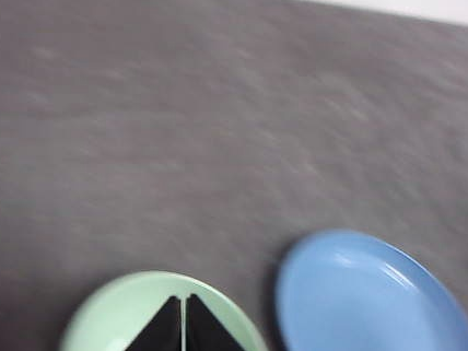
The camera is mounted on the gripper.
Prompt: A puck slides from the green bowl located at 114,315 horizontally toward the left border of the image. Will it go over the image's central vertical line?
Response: no

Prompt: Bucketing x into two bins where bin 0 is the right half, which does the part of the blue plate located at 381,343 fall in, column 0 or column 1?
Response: column 0

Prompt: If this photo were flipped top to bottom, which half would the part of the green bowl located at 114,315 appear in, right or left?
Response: left

